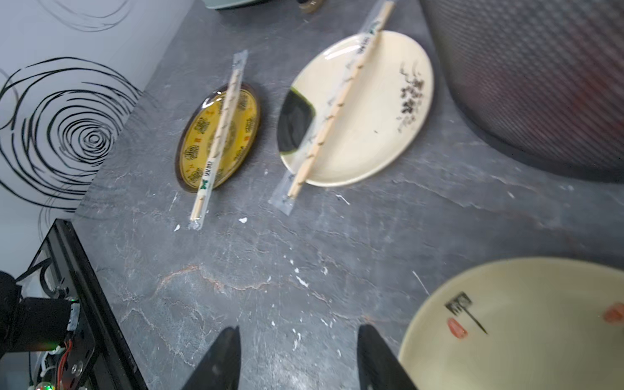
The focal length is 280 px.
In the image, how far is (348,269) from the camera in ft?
0.734

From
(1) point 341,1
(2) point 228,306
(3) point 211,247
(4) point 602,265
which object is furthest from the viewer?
(1) point 341,1

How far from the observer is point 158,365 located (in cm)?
29.6

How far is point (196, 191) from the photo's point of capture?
335 mm

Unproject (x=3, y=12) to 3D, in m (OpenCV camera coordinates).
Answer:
(-0.553, -0.305, 0.456)

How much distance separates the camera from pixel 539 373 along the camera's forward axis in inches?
5.93

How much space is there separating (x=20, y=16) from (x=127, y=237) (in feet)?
1.482

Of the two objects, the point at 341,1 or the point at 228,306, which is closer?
the point at 228,306

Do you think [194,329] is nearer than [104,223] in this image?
Yes

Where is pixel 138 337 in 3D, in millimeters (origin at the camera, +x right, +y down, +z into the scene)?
(-204, 155, 326)

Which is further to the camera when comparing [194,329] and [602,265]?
[194,329]

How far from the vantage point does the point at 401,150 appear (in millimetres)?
211

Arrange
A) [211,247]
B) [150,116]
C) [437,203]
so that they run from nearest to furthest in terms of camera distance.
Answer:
1. [437,203]
2. [211,247]
3. [150,116]

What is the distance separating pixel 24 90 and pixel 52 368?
0.477 m

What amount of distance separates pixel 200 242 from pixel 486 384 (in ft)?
0.927

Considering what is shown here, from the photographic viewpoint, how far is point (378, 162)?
0.741ft

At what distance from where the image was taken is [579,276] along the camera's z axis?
147 mm

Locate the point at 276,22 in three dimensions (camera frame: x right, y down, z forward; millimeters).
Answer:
(-53, -236, 397)

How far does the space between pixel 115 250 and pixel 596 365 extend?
1.702 feet

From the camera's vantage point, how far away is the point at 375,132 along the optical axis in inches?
9.70

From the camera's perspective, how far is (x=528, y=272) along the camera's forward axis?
0.156 meters

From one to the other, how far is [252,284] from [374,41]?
241mm
